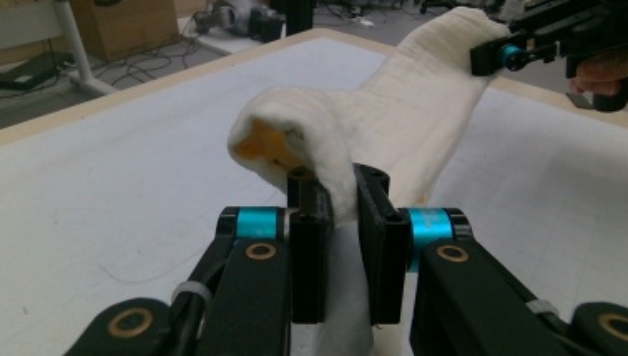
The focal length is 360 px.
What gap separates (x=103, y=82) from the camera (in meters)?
1.90

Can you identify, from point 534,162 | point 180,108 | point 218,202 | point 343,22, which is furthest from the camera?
point 343,22

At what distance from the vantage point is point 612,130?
1.343ft

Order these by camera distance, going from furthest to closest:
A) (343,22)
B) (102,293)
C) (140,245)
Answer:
(343,22)
(140,245)
(102,293)

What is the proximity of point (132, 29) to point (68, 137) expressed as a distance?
217.2 cm

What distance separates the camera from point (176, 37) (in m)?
2.41

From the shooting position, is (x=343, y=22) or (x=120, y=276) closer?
(x=120, y=276)

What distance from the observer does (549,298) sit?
9.02 inches

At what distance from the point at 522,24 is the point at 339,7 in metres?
3.48

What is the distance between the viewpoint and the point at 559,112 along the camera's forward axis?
43.8 centimetres

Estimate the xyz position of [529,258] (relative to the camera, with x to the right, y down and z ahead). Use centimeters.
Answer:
(14.8, 5.5, 25.3)

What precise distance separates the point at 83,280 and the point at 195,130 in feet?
0.59

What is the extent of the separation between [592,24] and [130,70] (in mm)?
2236

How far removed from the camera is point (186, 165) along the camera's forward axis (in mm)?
312

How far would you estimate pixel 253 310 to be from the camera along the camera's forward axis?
56mm

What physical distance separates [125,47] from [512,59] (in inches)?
94.03

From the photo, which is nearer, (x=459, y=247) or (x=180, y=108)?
(x=459, y=247)

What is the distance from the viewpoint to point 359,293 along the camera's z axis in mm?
84

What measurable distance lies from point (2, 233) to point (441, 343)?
294 millimetres

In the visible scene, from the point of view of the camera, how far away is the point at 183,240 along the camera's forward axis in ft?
0.81

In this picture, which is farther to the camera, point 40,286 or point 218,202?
point 218,202

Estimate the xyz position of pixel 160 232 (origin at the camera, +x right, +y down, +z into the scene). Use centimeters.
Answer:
(-10.9, 3.8, 25.0)

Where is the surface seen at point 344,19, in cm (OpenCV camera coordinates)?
(26.5, -139.3, 317.0)
